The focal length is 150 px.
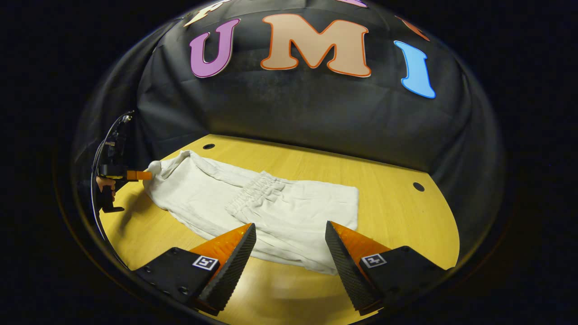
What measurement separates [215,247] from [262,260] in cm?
14.7

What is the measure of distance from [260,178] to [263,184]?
0.018 m

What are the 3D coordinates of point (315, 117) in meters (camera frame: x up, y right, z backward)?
(0.198, 0.094, -0.484)

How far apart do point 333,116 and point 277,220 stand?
41.5 cm

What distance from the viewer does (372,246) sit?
8.3 cm

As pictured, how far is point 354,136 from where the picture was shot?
48.4cm

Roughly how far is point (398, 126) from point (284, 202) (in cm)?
48.0

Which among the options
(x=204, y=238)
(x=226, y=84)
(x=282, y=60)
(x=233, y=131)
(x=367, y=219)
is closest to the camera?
(x=204, y=238)

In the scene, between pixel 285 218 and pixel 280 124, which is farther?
pixel 280 124

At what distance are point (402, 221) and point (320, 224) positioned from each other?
230 millimetres

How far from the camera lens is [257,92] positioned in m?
0.469

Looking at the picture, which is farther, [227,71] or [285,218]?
[227,71]

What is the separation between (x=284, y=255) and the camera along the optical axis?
0.614ft

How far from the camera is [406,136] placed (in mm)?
399

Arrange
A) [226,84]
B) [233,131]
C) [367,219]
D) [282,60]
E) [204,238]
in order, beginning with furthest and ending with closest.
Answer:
[233,131], [226,84], [282,60], [367,219], [204,238]

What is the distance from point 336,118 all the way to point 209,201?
1.574ft

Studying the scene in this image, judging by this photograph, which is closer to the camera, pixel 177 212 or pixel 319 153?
pixel 177 212

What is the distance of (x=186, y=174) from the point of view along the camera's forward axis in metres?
0.363

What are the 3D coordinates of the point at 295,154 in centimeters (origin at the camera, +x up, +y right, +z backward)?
(4.9, 2.1, -54.1)

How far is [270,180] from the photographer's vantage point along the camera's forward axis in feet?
1.062

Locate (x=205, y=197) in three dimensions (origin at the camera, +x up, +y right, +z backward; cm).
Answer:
(-8.6, -20.3, -29.8)

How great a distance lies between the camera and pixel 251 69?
15.78 inches

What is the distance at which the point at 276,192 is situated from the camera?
12.03 inches
